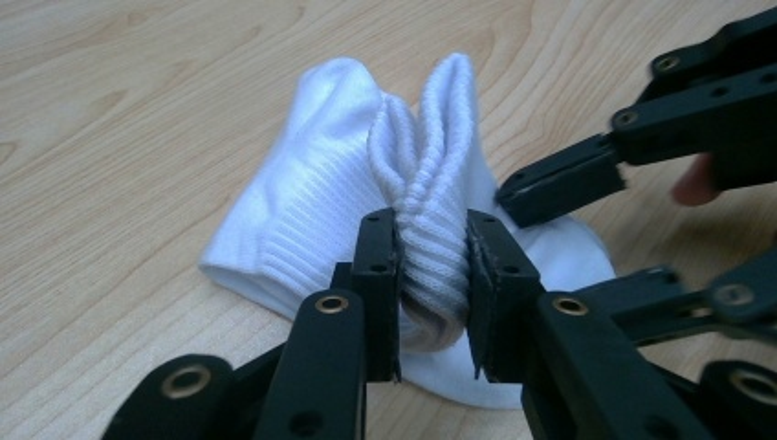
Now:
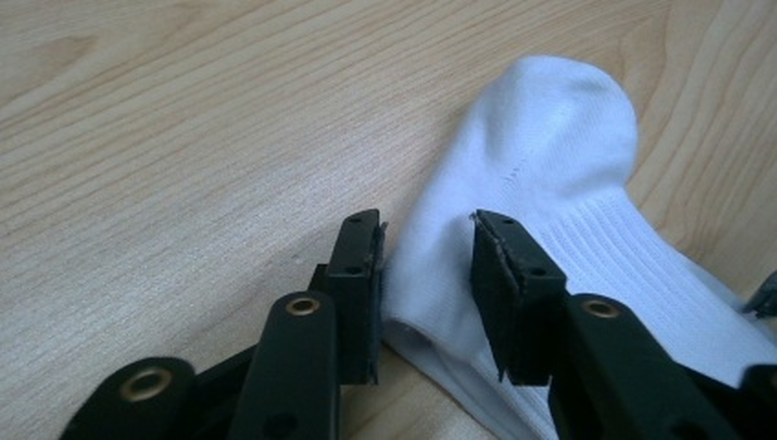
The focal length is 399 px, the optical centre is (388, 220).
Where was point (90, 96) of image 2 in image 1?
[124, 118]
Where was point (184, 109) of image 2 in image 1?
[178, 116]
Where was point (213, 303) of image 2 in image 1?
[198, 209]
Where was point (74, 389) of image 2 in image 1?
[120, 257]
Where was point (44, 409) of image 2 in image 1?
[106, 267]
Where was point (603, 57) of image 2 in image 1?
[476, 36]
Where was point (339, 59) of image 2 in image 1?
[277, 73]
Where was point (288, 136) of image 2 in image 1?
[243, 120]
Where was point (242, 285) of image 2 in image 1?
[215, 198]
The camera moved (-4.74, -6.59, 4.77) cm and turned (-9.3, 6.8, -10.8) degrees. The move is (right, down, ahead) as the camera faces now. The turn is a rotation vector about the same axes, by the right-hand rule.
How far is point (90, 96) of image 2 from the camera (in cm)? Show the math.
Same point in image 1: (124, 118)
Lens distortion: small
With the camera's turn undone = (124, 118) rotated by (9.3, -6.8, 10.8) degrees = (62, -30)
Shift in y = -30 - 96 = -126 px
Pixels from centre = -30 - 220 = -250 px
Depth = (focal length × move down - pixels from centre × move ahead) / shift = (399 × (-6.59) - (-250) × 4.77) / (-126) = (-2629.41 - (-1192.5)) / (-126) = -1436.91 / (-126) = 11.4 cm
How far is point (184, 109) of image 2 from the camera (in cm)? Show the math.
Same point in image 1: (178, 116)
Lens distortion: small
With the camera's turn undone = (178, 116) rotated by (9.3, -6.8, 10.8) degrees = (130, -17)
Shift in y = -17 - 109 = -126 px
Pixels from centre = -17 - 220 = -237 px
Depth = (focal length × move down - pixels from centre × move ahead) / shift = (399 × (-6.59) - (-237) × 4.77) / (-126) = (-2629.41 - (-1130.49)) / (-126) = -1498.92 / (-126) = 11.9 cm
